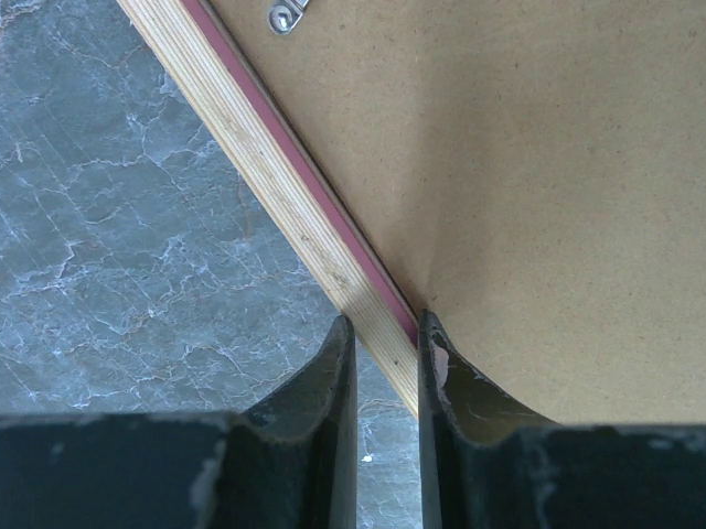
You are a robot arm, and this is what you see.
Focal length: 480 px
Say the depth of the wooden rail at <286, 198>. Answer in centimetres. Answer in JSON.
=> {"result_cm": 14.0}
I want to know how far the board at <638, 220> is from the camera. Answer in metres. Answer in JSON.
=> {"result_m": 0.127}
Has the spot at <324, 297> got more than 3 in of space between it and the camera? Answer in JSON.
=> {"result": true}
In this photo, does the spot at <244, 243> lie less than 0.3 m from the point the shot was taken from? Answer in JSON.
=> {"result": true}
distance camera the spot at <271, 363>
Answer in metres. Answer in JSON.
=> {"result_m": 0.191}
